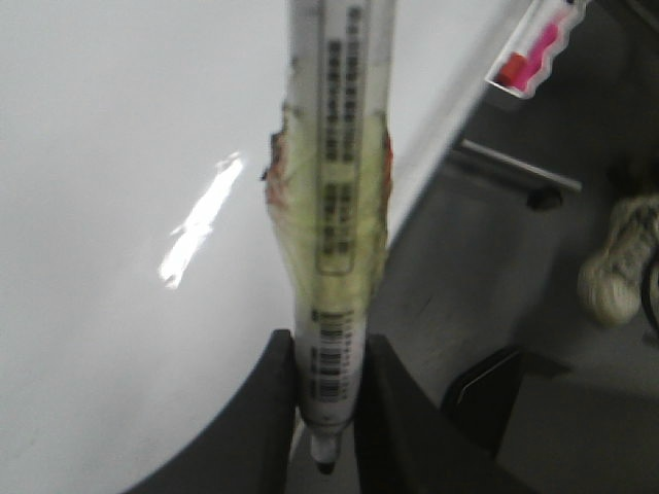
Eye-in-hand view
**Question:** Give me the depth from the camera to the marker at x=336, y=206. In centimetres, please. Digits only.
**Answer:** 7.4

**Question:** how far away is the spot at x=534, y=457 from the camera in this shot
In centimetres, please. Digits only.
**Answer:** 68.3

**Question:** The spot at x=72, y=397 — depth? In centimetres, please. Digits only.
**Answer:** 20.2

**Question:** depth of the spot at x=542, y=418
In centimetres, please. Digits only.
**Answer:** 73.2

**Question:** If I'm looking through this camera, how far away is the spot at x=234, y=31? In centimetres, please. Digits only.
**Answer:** 24.0

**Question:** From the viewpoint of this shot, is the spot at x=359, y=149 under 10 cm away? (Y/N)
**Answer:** Y

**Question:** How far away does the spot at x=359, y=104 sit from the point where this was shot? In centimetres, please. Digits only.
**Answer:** 6.7

